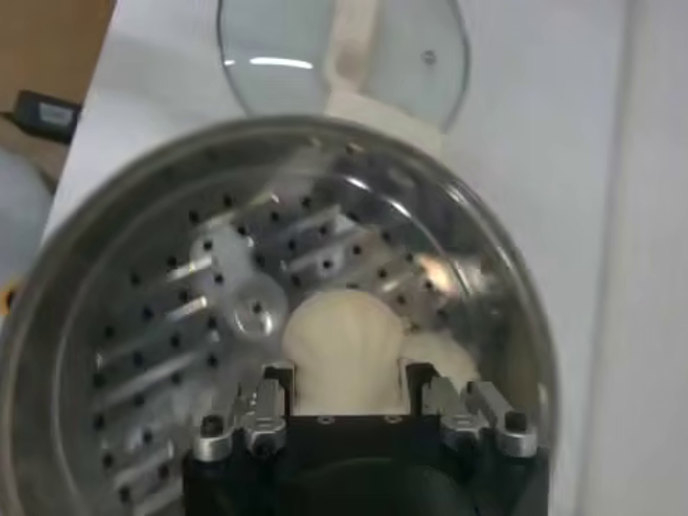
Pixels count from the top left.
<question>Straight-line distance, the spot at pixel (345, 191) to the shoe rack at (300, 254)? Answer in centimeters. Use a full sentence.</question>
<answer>The camera can't see the shoe rack from here.</answer>
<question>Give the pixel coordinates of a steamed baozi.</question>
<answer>(341, 344)</answer>
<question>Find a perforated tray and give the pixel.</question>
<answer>(191, 316)</answer>
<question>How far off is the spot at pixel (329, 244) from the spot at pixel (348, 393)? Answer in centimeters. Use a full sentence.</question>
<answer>The segment joining the spot at pixel (348, 393) and the spot at pixel (329, 244) has a length of 13.0 cm.</answer>
